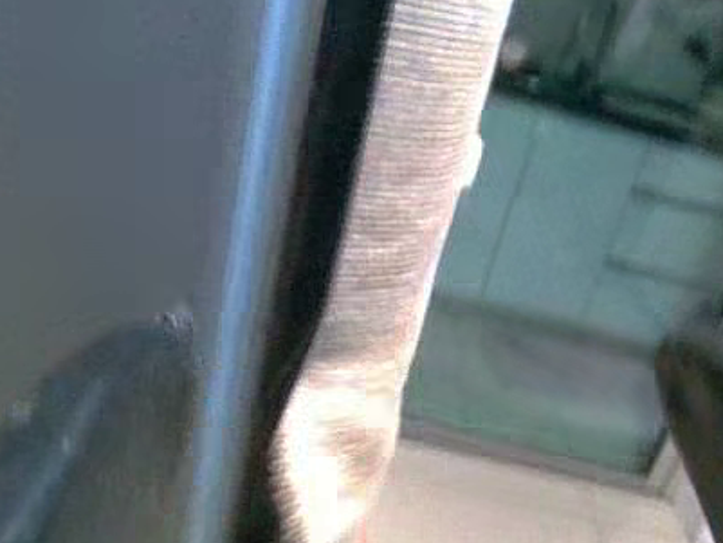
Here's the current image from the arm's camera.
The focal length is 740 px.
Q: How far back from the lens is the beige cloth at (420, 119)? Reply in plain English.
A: The depth is 121mm.
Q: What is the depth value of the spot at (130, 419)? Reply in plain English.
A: Roughly 77mm from the viewpoint.
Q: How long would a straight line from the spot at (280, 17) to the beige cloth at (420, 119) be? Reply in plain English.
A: roughly 27mm
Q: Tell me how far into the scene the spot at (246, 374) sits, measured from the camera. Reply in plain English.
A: About 128mm from the camera.
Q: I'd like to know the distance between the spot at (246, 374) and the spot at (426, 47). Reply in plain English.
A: Roughly 62mm.
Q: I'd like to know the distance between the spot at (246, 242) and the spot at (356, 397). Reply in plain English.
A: Just about 38mm.
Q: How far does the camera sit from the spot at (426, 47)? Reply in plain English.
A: It's about 117mm away.
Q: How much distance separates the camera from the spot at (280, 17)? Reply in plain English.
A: The spot at (280, 17) sits about 110mm away.
